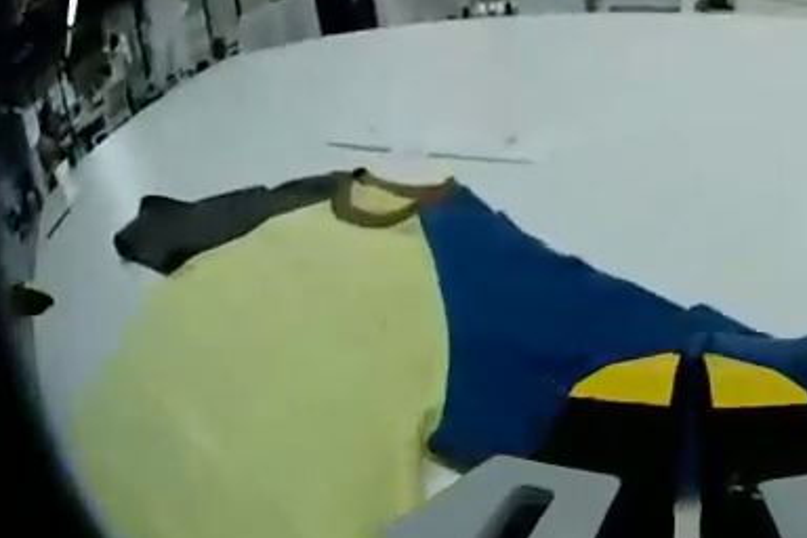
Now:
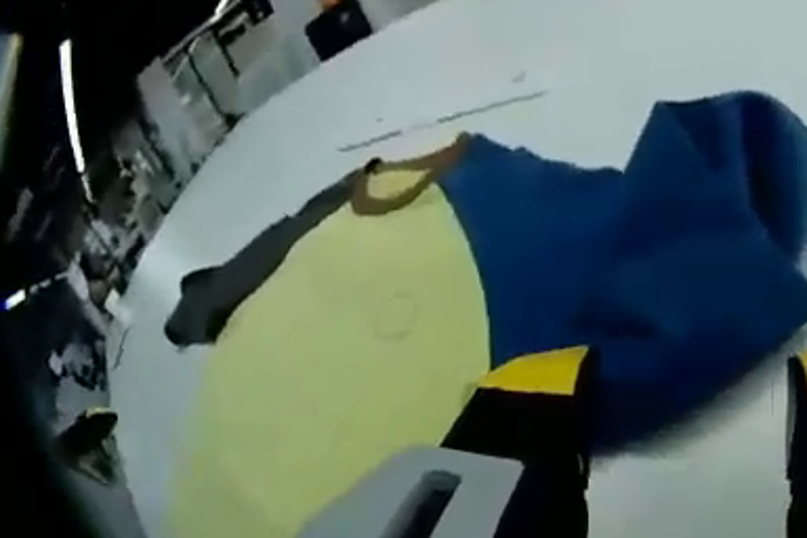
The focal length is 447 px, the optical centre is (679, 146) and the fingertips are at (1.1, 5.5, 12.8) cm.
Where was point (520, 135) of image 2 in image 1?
[502, 198]
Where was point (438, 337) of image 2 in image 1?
[398, 358]
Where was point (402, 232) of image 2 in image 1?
[378, 250]
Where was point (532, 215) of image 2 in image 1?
[504, 278]
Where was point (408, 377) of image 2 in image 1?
[365, 385]
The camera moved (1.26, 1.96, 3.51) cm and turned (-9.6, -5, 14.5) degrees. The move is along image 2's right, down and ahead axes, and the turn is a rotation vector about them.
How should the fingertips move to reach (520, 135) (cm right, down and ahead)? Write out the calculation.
Same point in image 1: (502, 198)
Lens distortion: too large to triangulate
Depth ≈ 30.2 cm
Right of the camera ≈ -11.3 cm
Down from the camera ≈ -0.8 cm
From the fingertips = (right, down, depth) − fingertips = (-11.3, -0.8, 30.2) − (1.1, 5.5, 12.8) = (-12.4, -6.3, 17.4) cm
Between the fingers? no
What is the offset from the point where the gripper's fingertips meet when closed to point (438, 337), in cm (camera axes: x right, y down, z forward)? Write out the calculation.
Same point in image 1: (398, 358)
Lens distortion: too large to triangulate
Depth ≈ 17.4 cm
Right of the camera ≈ -11.4 cm
Down from the camera ≈ 9.0 cm
From the fingertips = (right, down, depth) − fingertips = (-11.4, 9.0, 17.4) − (1.1, 5.5, 12.8) = (-12.5, 3.5, 4.6) cm
Between the fingers? no
